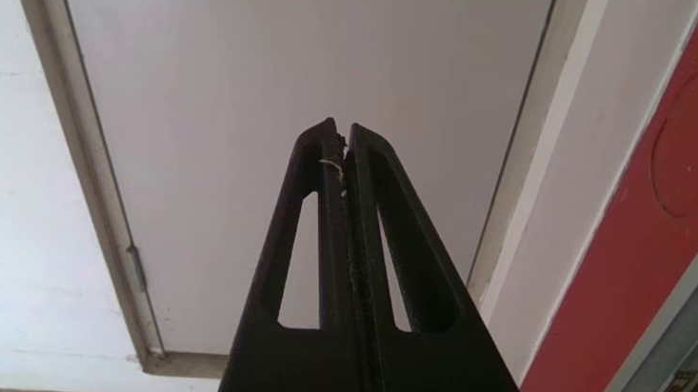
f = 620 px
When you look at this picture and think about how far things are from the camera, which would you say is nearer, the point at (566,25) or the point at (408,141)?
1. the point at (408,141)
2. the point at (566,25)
2
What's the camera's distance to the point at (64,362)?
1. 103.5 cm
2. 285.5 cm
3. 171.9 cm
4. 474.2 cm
1
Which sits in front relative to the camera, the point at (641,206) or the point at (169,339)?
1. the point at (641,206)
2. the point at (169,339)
1
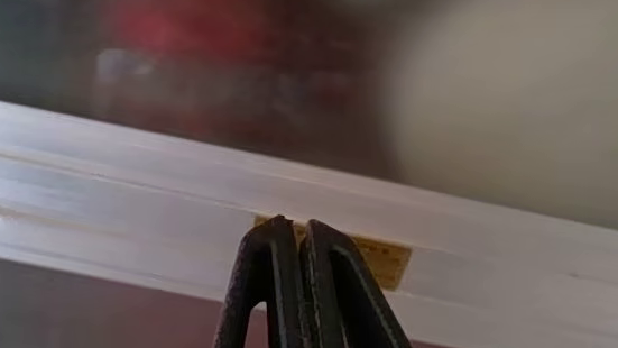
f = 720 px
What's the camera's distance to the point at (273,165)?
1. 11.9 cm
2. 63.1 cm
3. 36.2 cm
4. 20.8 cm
3
